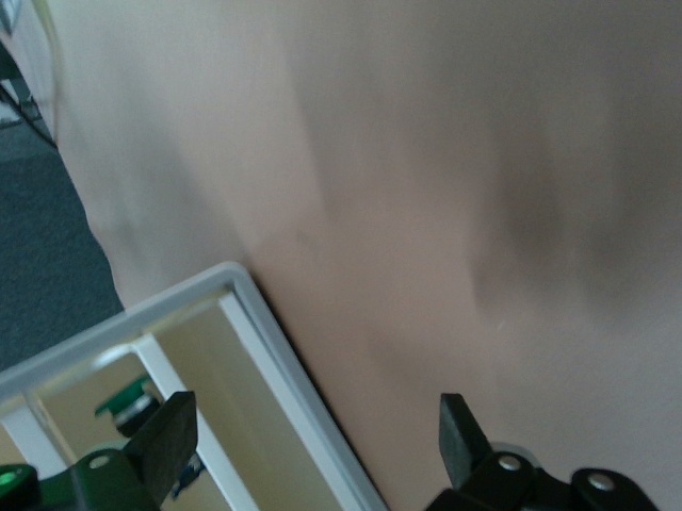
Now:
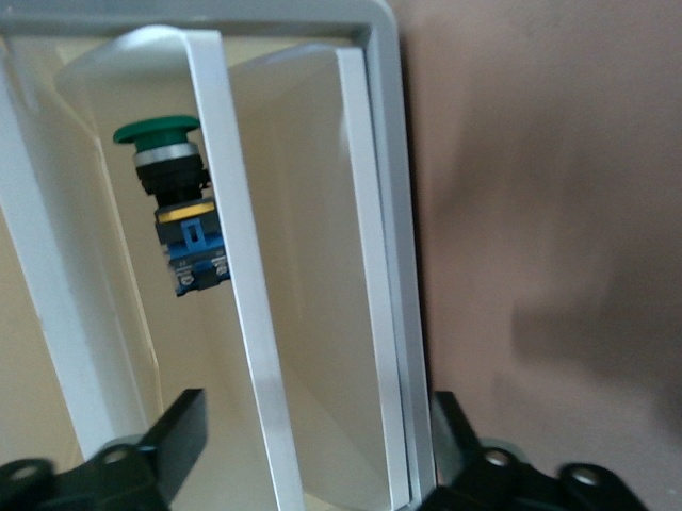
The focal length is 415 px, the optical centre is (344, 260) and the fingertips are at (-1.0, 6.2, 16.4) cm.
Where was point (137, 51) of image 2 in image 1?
[107, 365]
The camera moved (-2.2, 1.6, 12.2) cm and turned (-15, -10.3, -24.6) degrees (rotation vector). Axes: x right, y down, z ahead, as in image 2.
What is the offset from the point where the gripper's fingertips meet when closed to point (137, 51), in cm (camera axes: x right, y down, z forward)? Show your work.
Same point in image 1: (107, 365)
Lens distortion: small
Corrected for the turn = (107, 365) rotated by (15, 10.3, 24.6) degrees = (198, 170)
Parallax in y = 170 − 51 = 119 px
Pixels from centre = 170 − 260 = -90 px
Depth = (focal length × move down − pixels from centre × move ahead) ÷ parallax = (415 × 1.6 − (-90) × 12.2) ÷ 119 = (664 − (-1098)) ÷ 119 = 1762 ÷ 119 = 14.8 cm
Right of the camera = (x − centre x) × depth ÷ focal length = (137 − 344) × 14.8 ÷ 415 = -7.4 cm
Down from the camera = (y − centre y) × depth ÷ focal length = (51 − 260) × 14.8 ÷ 415 = -7.5 cm
From the fingertips = (right, down, depth) − fingertips = (-7.4, -7.5, 14.8) − (-1.0, 6.2, 16.4) = (-6.4, -13.7, -1.6) cm
Between the fingers? no
